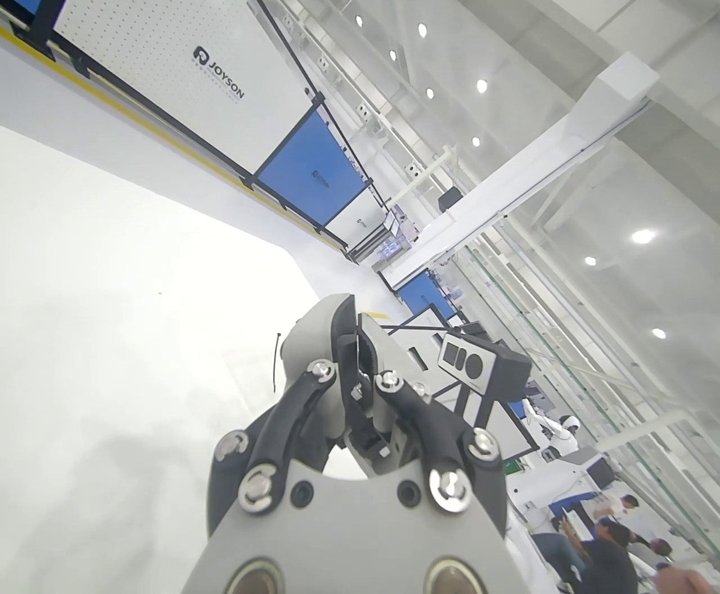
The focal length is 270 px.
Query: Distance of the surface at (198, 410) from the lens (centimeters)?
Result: ~27 centimeters
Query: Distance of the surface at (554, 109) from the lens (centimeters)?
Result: ~280 centimeters
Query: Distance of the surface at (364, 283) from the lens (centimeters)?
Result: ~354 centimeters
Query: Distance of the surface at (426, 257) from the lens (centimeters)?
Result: ~357 centimeters
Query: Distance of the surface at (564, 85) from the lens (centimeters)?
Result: ~258 centimeters
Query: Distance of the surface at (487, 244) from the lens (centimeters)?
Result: ~474 centimeters
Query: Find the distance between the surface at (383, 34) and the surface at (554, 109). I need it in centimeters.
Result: ~347 centimeters
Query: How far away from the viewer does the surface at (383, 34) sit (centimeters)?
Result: ~433 centimeters
